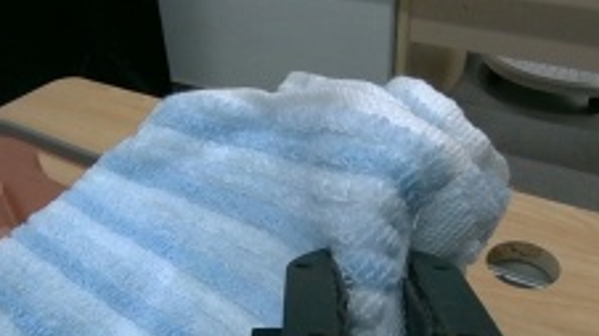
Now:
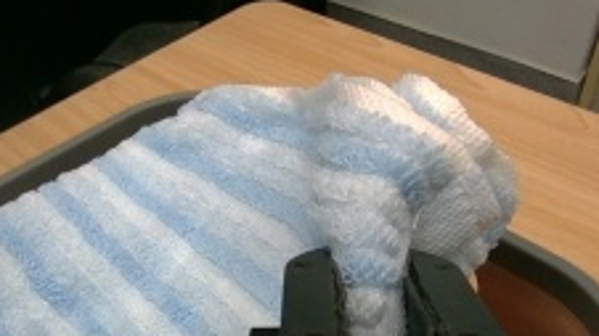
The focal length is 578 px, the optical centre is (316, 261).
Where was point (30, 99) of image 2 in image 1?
out of view
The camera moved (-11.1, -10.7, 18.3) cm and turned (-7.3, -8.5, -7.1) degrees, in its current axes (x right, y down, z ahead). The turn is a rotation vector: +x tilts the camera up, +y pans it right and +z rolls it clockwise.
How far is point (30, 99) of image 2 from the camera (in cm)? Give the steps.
In image 1: out of view, so can't triangulate
Depth by eye ≈ 129.0 cm
